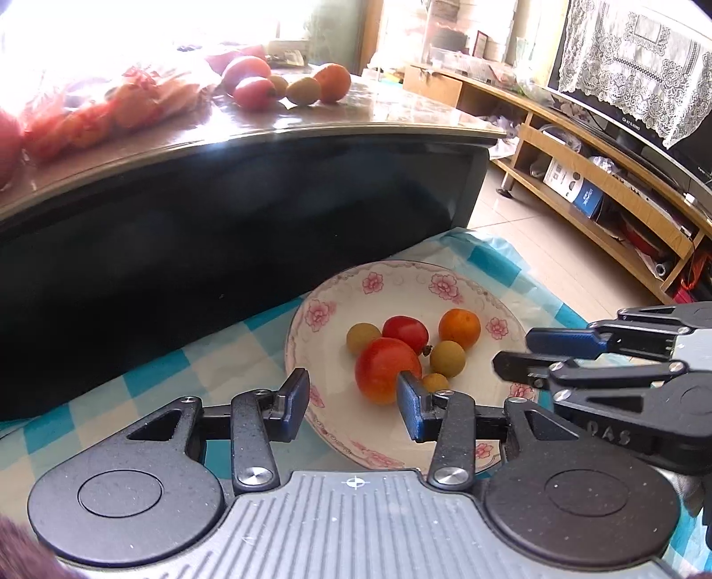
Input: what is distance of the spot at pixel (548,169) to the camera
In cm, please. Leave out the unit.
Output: 100.5
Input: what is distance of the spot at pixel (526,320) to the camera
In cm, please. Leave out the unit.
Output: 28.9
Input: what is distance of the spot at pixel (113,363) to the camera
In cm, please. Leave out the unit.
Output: 20.4
